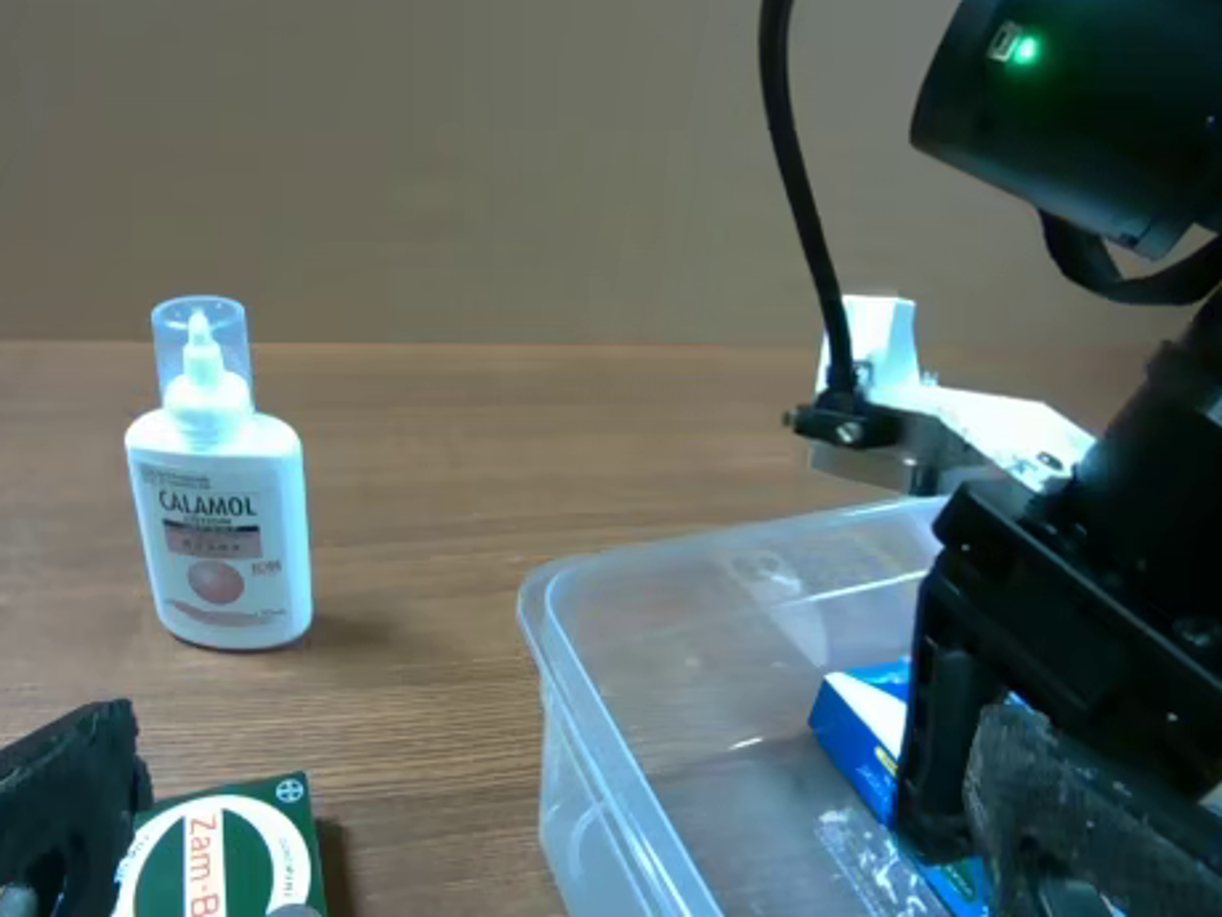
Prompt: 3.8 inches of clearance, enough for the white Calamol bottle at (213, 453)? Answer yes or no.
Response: yes

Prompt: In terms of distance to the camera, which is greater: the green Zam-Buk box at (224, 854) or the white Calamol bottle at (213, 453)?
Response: the white Calamol bottle

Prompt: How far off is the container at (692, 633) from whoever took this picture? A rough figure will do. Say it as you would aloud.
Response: eleven inches

